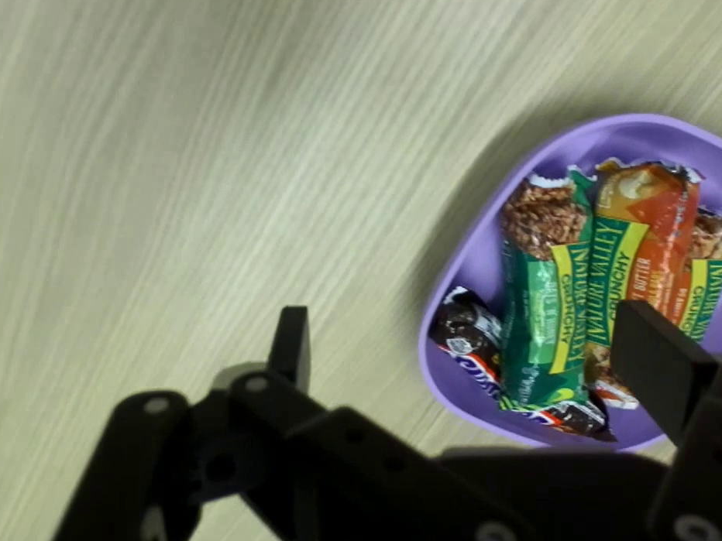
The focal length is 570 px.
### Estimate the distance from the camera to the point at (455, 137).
26.8 cm

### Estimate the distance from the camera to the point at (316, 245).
28.8 cm

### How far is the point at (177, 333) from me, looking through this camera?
30.4 cm

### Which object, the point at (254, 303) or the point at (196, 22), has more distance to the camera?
the point at (254, 303)

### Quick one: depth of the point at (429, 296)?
28.3 cm

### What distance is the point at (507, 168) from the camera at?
27.7 cm

